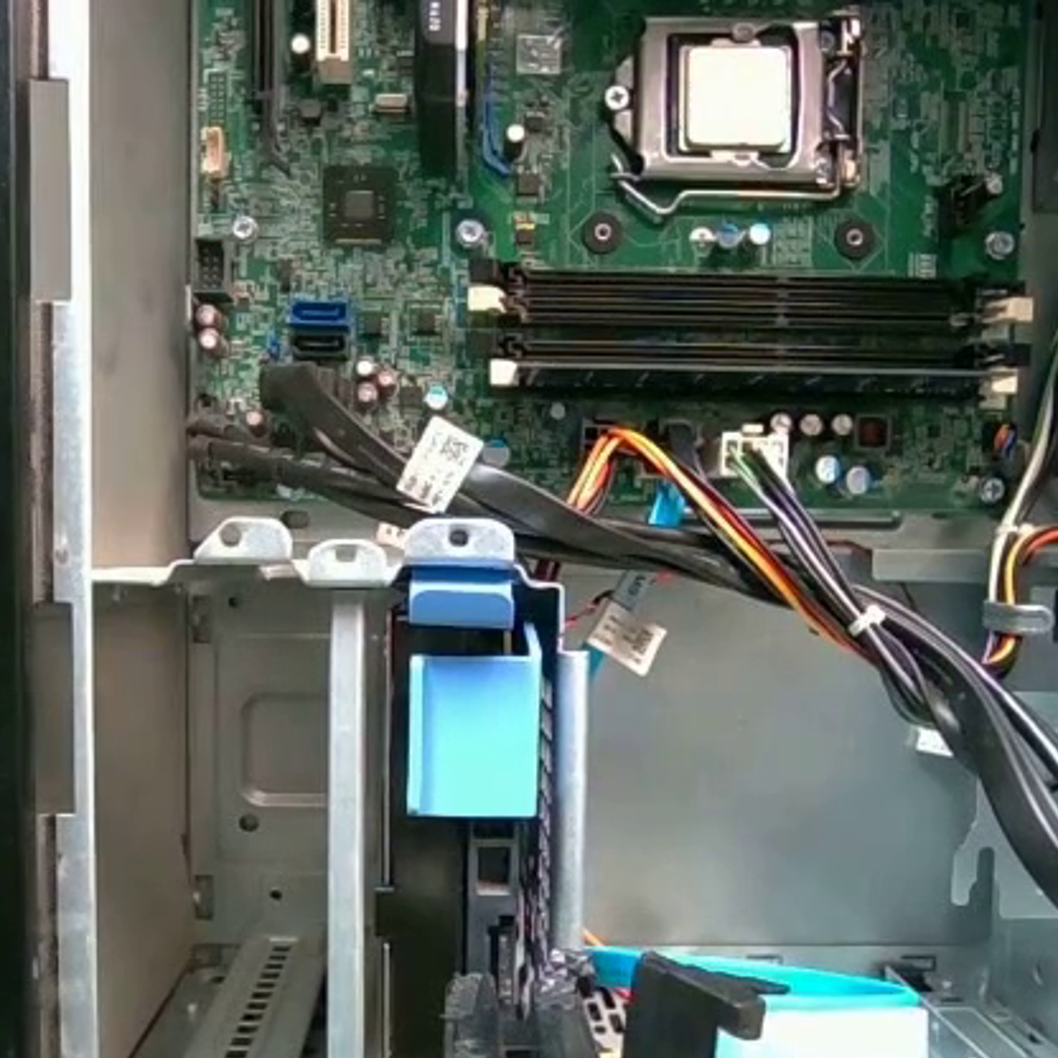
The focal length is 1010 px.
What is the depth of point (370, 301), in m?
0.29
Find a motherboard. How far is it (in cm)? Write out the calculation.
Location: (545, 222)
Endpoints: (197, 256), (1018, 256)
Apparent size = 1018 - 197 = 821 px
True size ~ 24.2 cm
Distance from the camera = focal length * true size / apparent size = 1010 * 24.2 / 821 = 29.8 cm
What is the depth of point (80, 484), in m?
0.15
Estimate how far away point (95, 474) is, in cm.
22.3
